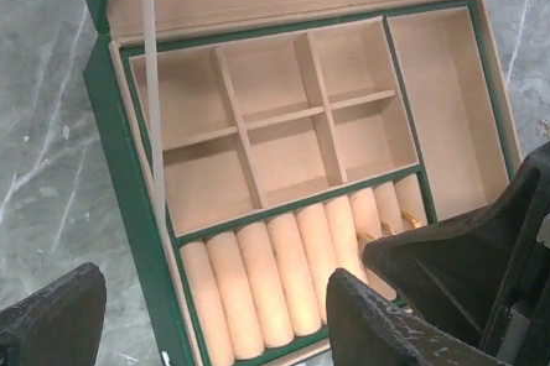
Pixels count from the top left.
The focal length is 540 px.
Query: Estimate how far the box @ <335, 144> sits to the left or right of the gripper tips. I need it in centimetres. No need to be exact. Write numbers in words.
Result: Six centimetres right
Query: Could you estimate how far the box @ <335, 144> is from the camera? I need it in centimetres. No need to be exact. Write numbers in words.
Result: Twenty-eight centimetres
